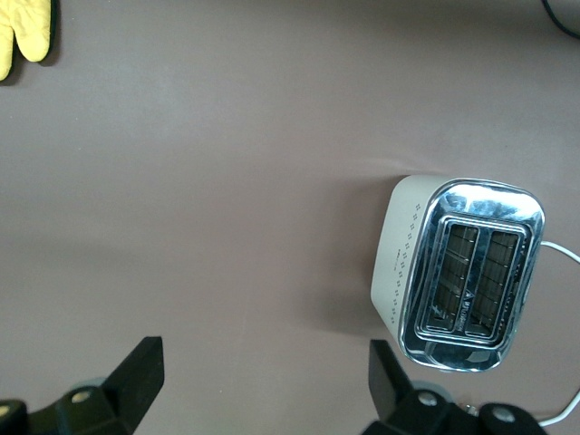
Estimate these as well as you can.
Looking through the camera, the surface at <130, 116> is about 570mm away.
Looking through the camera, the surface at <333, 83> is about 568mm away.
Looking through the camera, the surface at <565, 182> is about 599mm away.
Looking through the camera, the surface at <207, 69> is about 561mm away.
